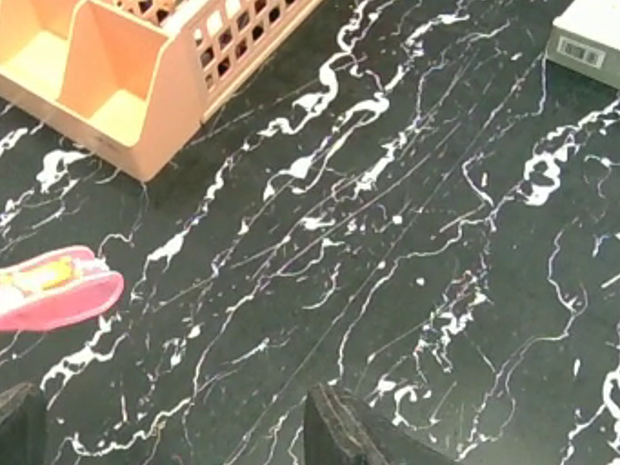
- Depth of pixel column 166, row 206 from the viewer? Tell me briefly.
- It's roughly 50.9 cm from the lens.
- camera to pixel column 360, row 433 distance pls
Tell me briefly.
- Roughly 11.1 cm from the viewpoint.
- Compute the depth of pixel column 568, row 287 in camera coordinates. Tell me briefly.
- It's about 45.5 cm away.
